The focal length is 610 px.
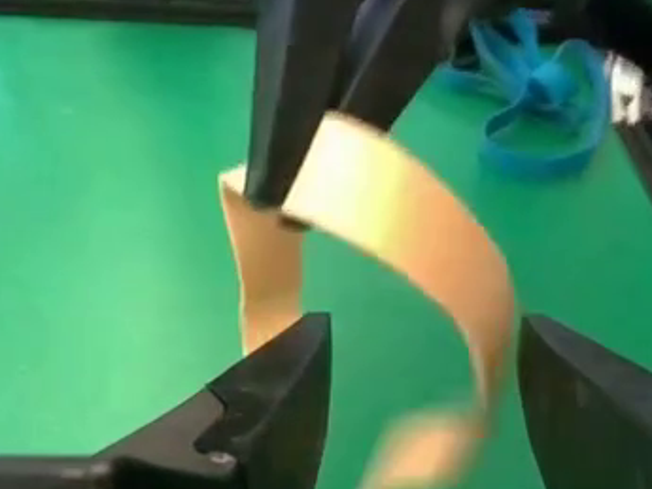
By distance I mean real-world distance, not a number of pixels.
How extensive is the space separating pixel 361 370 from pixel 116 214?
15.9 centimetres

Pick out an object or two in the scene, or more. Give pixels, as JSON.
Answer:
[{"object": "tan rubber band", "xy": [382, 253]}]

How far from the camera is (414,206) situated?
8.7cm

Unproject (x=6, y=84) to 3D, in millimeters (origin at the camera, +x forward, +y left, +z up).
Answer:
(416, 210, 106)

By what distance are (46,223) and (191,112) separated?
12.0 centimetres

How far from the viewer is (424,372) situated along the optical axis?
0.885 ft

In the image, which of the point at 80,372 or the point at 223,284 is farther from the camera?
the point at 223,284

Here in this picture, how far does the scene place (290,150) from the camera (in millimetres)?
90

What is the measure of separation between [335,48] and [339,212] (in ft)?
0.080

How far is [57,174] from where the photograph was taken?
35.4 cm

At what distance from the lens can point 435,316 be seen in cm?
29.2

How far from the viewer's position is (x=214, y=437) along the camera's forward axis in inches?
2.49

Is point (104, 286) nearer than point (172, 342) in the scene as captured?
No

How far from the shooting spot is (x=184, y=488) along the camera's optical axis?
1.75 inches

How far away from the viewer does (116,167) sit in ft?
1.185

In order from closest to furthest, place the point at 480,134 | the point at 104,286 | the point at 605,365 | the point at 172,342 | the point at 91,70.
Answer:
1. the point at 605,365
2. the point at 172,342
3. the point at 104,286
4. the point at 480,134
5. the point at 91,70

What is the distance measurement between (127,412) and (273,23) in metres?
0.203

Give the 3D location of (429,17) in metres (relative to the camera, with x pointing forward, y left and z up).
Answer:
(0.092, -0.016, 0.034)
